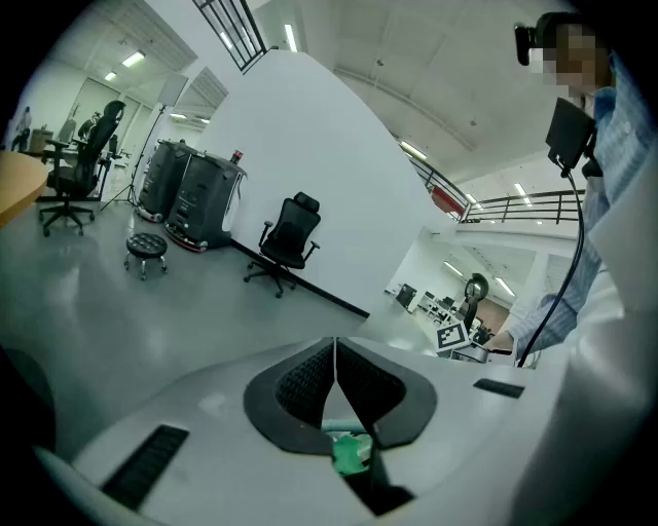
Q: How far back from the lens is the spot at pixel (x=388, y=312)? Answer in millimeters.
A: Around 3274 mm.
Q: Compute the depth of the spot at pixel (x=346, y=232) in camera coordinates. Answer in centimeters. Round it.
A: Estimated at 211 cm.
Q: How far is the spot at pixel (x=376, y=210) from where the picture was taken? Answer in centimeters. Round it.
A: It's about 206 cm away.
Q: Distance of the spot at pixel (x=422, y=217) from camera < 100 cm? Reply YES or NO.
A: NO
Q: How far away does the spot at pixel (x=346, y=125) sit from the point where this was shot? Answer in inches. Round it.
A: Somewhere near 70 in.
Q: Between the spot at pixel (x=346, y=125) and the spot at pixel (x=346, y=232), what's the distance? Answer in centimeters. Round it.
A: Roughly 156 cm in a straight line.
